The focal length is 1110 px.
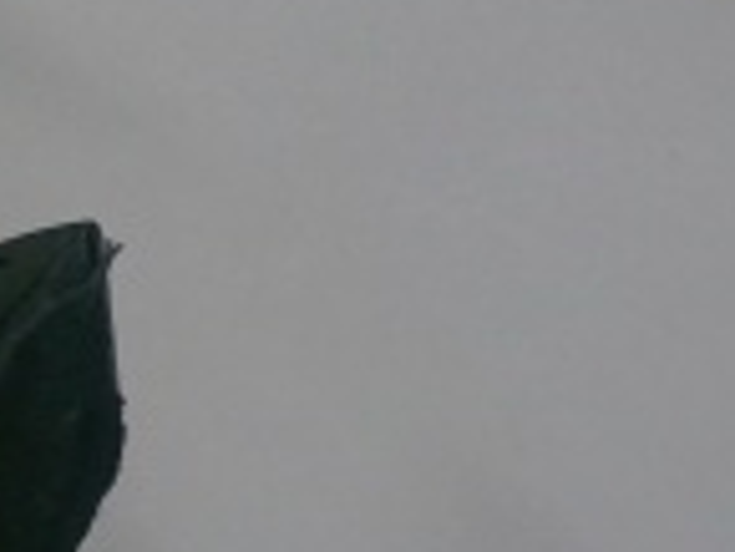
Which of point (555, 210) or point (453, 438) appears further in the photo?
point (555, 210)

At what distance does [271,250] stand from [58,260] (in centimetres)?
16.6

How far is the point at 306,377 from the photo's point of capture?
0.227 metres

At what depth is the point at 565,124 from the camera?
1.066ft

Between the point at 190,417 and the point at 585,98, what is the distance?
18.0 centimetres

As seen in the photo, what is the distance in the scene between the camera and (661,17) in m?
0.399

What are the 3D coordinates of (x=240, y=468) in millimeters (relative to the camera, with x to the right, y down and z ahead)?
(-23, 35, 208)

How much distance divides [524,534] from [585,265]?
0.087 metres

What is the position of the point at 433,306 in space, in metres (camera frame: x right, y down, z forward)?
(0.015, 0.007, 0.252)

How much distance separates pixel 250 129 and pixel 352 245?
4.9cm

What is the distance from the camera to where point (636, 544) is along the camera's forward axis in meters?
0.213

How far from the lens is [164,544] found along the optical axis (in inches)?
7.58

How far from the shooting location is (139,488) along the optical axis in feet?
0.654

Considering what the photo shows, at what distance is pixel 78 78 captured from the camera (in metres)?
0.288

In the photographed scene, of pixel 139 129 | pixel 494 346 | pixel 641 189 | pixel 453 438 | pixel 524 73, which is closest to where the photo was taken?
pixel 453 438

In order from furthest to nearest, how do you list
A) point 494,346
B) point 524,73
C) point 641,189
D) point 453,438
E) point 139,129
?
1. point 524,73
2. point 641,189
3. point 139,129
4. point 494,346
5. point 453,438

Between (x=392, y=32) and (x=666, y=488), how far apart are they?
177 mm

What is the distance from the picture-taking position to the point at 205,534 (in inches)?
7.69

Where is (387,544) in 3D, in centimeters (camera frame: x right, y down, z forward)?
(0.4, 4.8, 20.2)

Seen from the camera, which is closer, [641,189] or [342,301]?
[342,301]

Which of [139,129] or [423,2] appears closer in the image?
[139,129]

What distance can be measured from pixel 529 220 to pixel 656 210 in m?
0.042

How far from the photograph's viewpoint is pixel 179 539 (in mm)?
194
